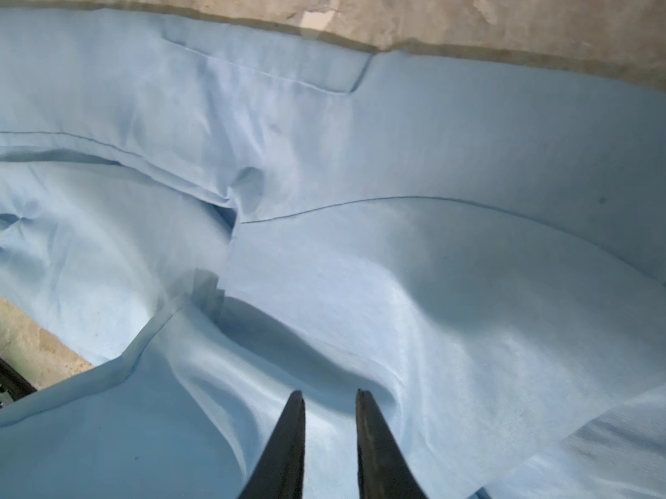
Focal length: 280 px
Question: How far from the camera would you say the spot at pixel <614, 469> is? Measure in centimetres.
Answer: Its depth is about 12.6 cm.

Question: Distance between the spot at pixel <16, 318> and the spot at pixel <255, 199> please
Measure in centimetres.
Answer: Around 37.5 cm, point to point.

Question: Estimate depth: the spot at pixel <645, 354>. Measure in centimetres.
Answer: The camera is 10.6 cm from the spot at pixel <645, 354>.

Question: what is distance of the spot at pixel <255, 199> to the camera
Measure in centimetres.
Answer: Roughly 15.8 cm from the viewpoint.

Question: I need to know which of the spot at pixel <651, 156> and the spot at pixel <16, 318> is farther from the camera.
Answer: The spot at pixel <16, 318>.

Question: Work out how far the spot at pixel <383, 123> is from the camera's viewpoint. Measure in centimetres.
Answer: Roughly 13.5 cm.

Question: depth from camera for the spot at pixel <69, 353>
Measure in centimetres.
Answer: It's about 29.1 cm away.

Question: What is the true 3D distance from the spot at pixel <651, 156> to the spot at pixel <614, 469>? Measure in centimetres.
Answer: It's about 12.6 cm.

